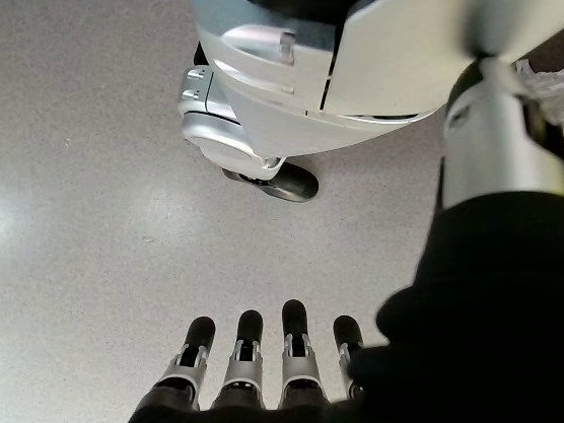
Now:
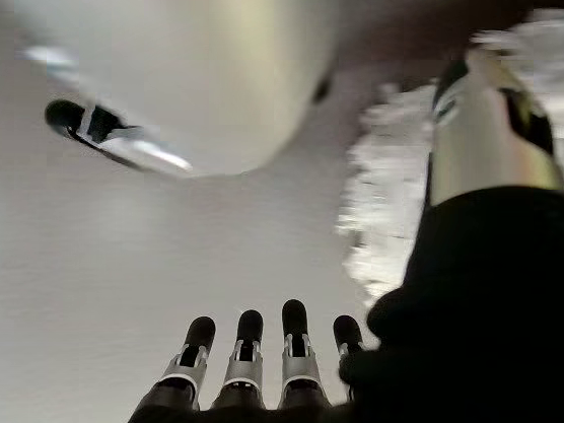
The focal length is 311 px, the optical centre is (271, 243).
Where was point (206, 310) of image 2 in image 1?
[330, 283]
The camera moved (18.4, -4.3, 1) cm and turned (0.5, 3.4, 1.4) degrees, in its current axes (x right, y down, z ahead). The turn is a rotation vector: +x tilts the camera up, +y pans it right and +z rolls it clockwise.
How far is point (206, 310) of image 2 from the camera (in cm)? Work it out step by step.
Match in image 1: (330, 283)
Lens distortion: small
Corrected for the turn = (330, 283) rotated by (-0.5, -3.4, -1.4) degrees = (312, 284)
Disparity in x = 312 - 206 = 106 px
Pixels from centre = 312 - 271 = 41 px
Depth = (focal length * move right - pixels from centre * move ahead) / disparity = (311 * 18.4 - 41 * 1) / 106 = (5722.4 - 41) / 106 = 5681.4 / 106 = 53.6 cm
